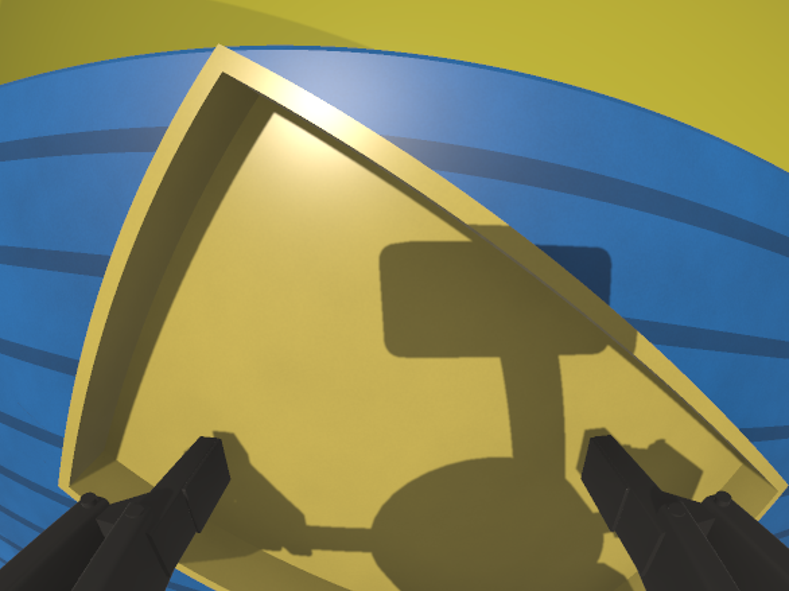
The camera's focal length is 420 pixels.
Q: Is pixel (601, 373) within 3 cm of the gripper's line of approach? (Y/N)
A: N
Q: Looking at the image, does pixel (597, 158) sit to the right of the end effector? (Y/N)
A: Y
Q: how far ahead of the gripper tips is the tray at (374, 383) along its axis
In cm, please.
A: 0.7
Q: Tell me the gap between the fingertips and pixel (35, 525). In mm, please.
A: 221
